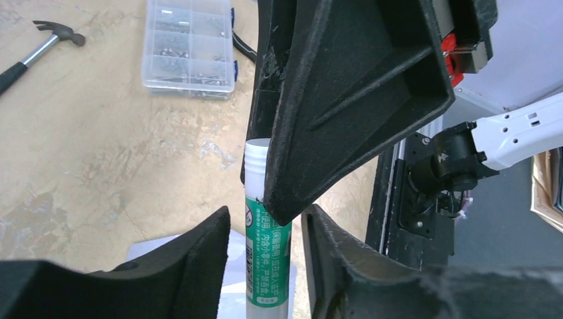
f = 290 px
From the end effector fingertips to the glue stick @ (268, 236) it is 4.2 cm.
